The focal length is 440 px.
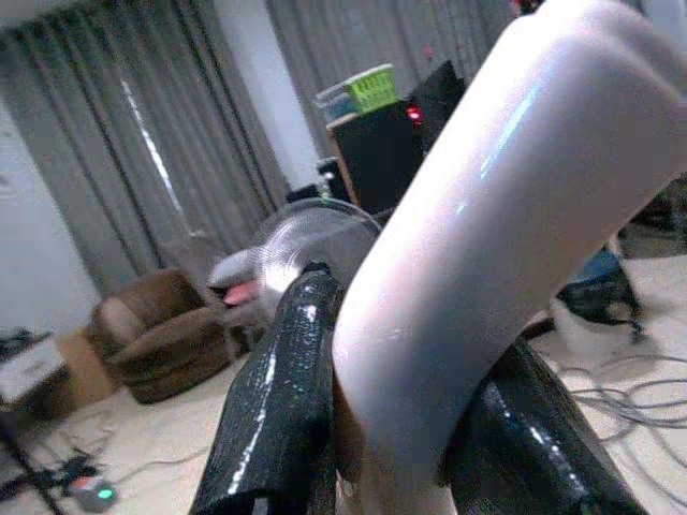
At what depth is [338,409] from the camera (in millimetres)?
65

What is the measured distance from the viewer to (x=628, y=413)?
102.2 cm

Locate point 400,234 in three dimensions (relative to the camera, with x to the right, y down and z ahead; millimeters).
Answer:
(8, -3, 62)

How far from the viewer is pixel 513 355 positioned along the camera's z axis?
0.214 feet

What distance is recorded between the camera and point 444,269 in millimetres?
58

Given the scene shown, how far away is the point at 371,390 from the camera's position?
0.205ft

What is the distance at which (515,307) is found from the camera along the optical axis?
0.194 ft

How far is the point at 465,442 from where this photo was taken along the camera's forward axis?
0.062 meters

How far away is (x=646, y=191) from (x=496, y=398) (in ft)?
0.121

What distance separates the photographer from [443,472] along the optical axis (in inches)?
2.67

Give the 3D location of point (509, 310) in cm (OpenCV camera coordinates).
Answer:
(2.3, 0.8, 5.9)

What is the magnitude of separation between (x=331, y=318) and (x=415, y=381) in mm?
19

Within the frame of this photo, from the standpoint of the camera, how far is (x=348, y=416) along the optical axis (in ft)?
0.212

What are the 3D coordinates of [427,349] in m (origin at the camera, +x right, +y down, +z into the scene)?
(0.012, 0.013, 0.060)

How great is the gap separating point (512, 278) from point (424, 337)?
0.014 metres

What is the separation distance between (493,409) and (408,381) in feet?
0.038
